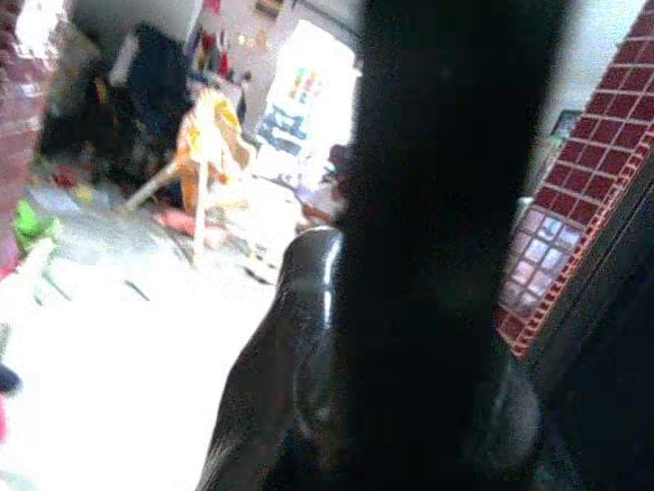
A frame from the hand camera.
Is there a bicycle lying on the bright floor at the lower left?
No, there's no bicycle there.
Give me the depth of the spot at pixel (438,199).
6.0 cm, roughly.
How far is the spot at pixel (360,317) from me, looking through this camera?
I'd estimate 6.5 cm.
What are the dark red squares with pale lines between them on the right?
Tiles
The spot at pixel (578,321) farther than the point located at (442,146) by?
Estimated 75.4 cm.
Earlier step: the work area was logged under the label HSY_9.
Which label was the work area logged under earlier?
It was logged under the label HSY_9.
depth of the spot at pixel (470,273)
The depth is 6.2 cm.
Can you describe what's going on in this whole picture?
The view is tilted and shows a cluttered room with a very bright, washed-out floor and a sunlit opening at the back. A wide, blurry dark shape blocks much of the middle, with a glossy black form beside it. Dark red tiles run along the right side, and an orange cloth-like item sits among wooden legs further back.
